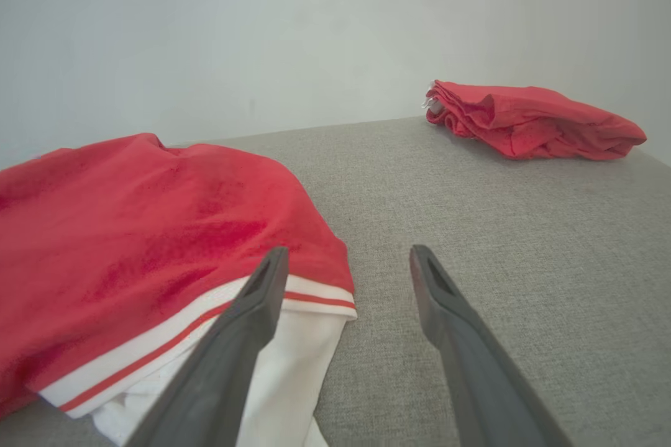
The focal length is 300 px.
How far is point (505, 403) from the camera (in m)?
0.061
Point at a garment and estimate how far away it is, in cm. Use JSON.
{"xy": [123, 230], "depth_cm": 13.7}
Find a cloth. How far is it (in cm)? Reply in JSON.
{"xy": [525, 120], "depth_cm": 24.3}
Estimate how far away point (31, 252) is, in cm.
12.9
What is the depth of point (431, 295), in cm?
8.9
